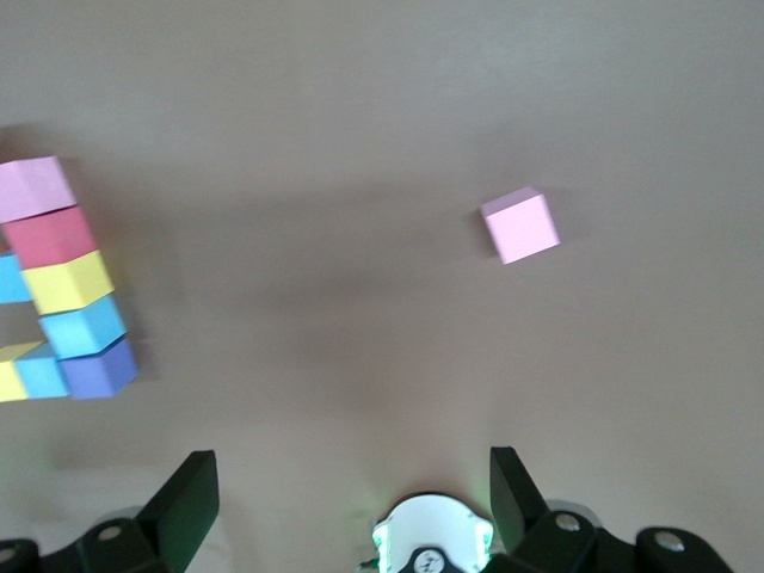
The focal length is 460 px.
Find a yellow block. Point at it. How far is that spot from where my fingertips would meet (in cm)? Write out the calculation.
Where the fingertips would meet: at (354, 456), depth ≈ 16.4 cm
Yellow block: at (69, 285), depth ≈ 56.9 cm
Ahead = object depth - fingertip depth = 56.9 - 16.4 = 40.5 cm
Right of the fingertips ≈ -38.1 cm
Down from the fingertips ≈ -6.3 cm
Straight-line distance = √(ahead² + right² + down²) = √(40.5² + (-38.1)² + (-6.3)²) = 56.0 cm
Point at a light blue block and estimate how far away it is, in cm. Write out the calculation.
Position in the image: (78, 333)
Edge pixels: (77, 310), (91, 353)
Size in the image = √((91 - 77)² + (353 - 310)²) = 45 px
True size ≈ 6.0 cm
Depth = focal length · true size / size in the image = 460 · 6.0 / 45 = 61.3 cm
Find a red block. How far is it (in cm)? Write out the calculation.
Position in the image: (56, 238)
Edge pixels: (43, 215), (55, 264)
Size in the image = √((55 - 43)² + (264 - 215)²) = 50 px
True size ≈ 5.9 cm
Depth = focal length · true size / size in the image = 460 · 5.9 / 50 = 54.3 cm
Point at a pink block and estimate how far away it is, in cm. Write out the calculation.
Position in the image: (518, 220)
Edge pixels: (492, 235), (549, 213)
Size in the image = √((549 - 492)² + (235 - 213)²) = 61 px
True size ≈ 6.4 cm
Depth = focal length · true size / size in the image = 460 · 6.4 / 61 = 48.3 cm
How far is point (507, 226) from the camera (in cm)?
50.3
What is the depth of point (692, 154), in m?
0.516
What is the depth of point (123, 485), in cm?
76.9
